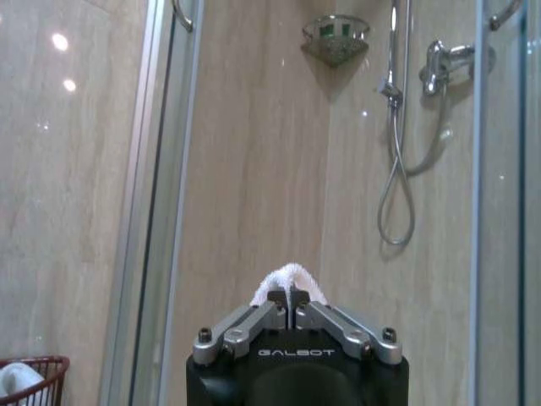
Input: Which has the lower depth value, point (275,106) or point (46,197)? Use a full sentence.
Output: Between point (275,106) and point (46,197), the lens is nearest to point (46,197).
Input: Ranking point (221,291) and point (506,26) by distance from the camera, which comes out farther? Use a full sentence.
Output: Of point (221,291) and point (506,26), the more distant from the viewpoint is point (221,291).
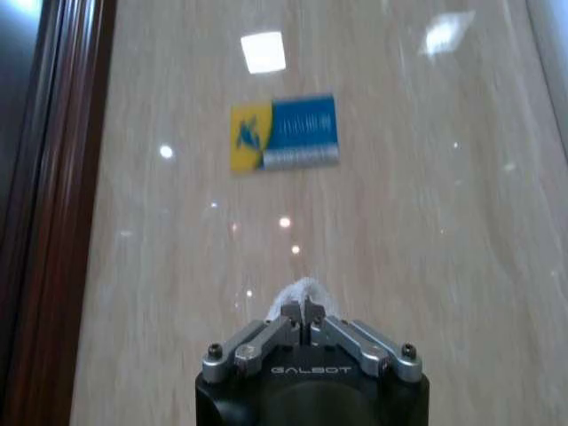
Input: Which has the lower depth value, point (175,310) or point (468,392)? Use a full sentence.
Output: Between point (175,310) and point (468,392), the lens is nearest to point (468,392).
Input: Ranking point (59,137) and point (28,401) by distance from the camera, which comes out farther? Use a full sentence.
Output: Of point (59,137) and point (28,401), the more distant from the viewpoint is point (59,137).
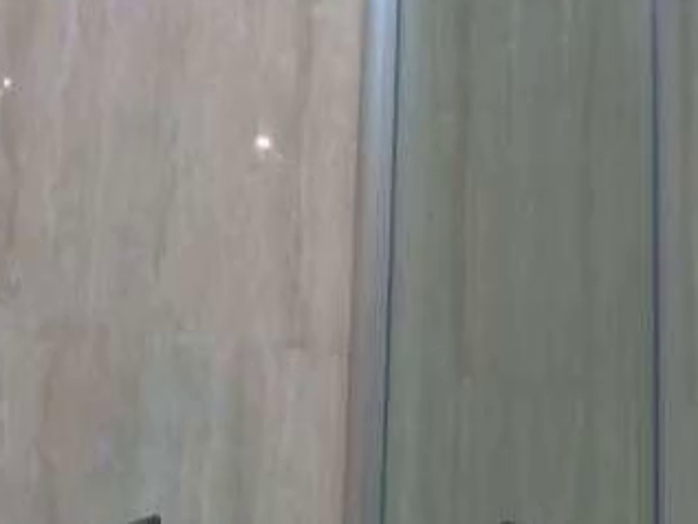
Input: Which has the lower depth value, point (637,439) or point (249,335)? Use a full sentence.
Output: Between point (637,439) and point (249,335), the lens is nearest to point (637,439).
Input: Ranking point (153,410) and point (666,481) by distance from the camera, which comes out farther? Use a full sentence.
Output: Of point (153,410) and point (666,481), the more distant from the viewpoint is point (153,410).
